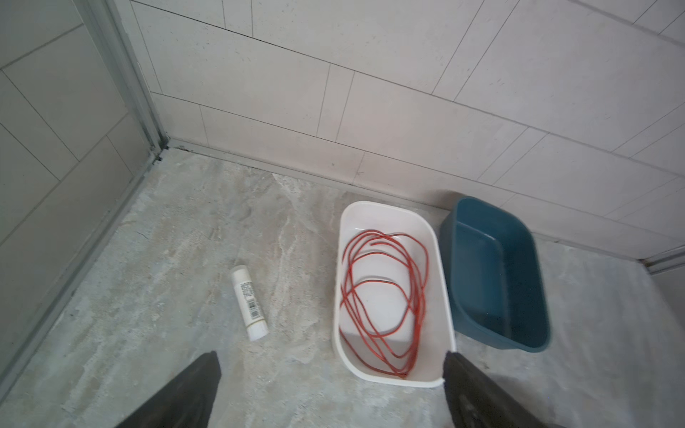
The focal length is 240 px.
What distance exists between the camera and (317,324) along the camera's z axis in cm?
34.9

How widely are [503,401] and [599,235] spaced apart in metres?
0.78

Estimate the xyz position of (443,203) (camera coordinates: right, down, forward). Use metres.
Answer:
(0.258, -0.053, 0.547)

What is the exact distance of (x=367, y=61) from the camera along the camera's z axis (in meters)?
0.34

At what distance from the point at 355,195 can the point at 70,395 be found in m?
0.47

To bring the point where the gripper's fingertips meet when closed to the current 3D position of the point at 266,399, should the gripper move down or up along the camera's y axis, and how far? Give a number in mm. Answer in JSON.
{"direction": "down", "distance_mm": 146}

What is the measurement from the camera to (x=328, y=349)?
1.102 ft

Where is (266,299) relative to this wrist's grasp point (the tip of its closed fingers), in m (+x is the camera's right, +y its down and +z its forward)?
(-0.094, 0.048, 0.257)

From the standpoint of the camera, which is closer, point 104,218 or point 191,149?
point 104,218

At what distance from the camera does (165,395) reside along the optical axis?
0.07 meters

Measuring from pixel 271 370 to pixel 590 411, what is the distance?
504 mm

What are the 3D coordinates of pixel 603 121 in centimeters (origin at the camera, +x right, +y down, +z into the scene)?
(42.0, -15.4, 36.9)

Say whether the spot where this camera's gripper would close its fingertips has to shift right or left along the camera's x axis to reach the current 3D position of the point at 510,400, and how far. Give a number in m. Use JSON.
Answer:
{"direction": "right", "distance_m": 0.053}

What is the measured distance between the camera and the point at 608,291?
514mm

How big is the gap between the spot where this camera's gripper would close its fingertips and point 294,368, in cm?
25.8

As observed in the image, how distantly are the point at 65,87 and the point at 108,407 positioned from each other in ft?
1.23

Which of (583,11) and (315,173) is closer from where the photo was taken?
(583,11)

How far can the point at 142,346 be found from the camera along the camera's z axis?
0.29 metres

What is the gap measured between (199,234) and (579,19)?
56.1cm

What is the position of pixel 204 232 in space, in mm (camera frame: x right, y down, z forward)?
(-201, 6, 381)

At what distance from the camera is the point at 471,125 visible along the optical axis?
398 mm

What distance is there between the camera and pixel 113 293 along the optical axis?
1.028ft

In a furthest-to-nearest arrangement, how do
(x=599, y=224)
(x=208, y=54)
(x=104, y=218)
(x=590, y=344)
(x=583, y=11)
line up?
(x=599, y=224) → (x=590, y=344) → (x=104, y=218) → (x=208, y=54) → (x=583, y=11)

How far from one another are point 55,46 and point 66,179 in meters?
0.15

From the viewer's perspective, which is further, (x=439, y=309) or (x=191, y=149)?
(x=191, y=149)

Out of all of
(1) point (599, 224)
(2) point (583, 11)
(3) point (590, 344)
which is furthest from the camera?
(1) point (599, 224)

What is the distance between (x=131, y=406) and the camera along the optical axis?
10.41 inches
